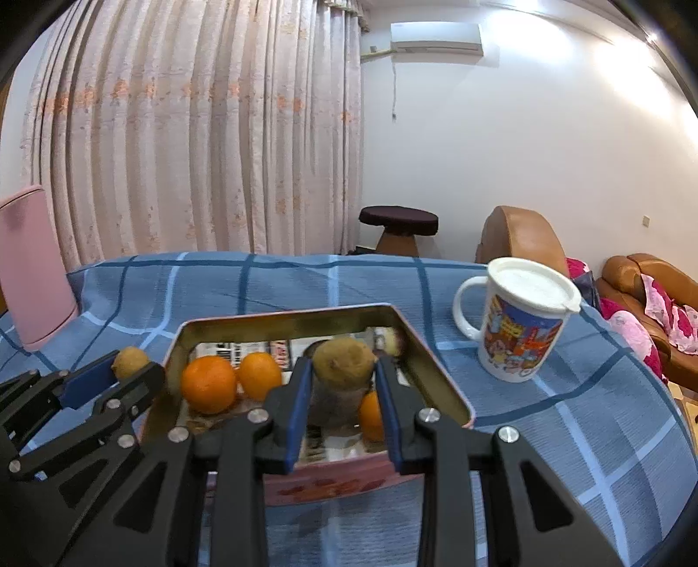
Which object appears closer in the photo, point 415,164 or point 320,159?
point 320,159

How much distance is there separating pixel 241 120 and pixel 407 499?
1573 mm

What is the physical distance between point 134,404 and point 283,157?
173.1 cm

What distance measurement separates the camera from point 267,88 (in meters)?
1.15

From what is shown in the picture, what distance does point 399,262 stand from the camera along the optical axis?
1.042 ft

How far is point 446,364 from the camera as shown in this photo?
0.24 m

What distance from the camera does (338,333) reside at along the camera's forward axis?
0.870 ft

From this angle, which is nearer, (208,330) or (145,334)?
(208,330)

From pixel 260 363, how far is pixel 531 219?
1.37 meters

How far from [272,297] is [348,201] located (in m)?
2.20

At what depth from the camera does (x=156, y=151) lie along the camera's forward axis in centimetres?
85.4

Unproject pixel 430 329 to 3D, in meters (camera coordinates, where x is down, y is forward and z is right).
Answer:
(0.034, 0.283, 0.099)

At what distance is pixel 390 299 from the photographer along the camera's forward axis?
0.964 ft

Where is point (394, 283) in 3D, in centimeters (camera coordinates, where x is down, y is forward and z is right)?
(-1.7, 30.0, 6.1)

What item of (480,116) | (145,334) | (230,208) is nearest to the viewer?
(145,334)

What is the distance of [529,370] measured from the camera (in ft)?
0.67

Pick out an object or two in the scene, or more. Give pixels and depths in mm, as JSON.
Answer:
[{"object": "lidded mug", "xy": [518, 322], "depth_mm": 186}, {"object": "fuzzy brown kiwi-like fruit", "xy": [344, 357], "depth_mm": 117}]

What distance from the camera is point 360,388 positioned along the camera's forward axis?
0.393ft
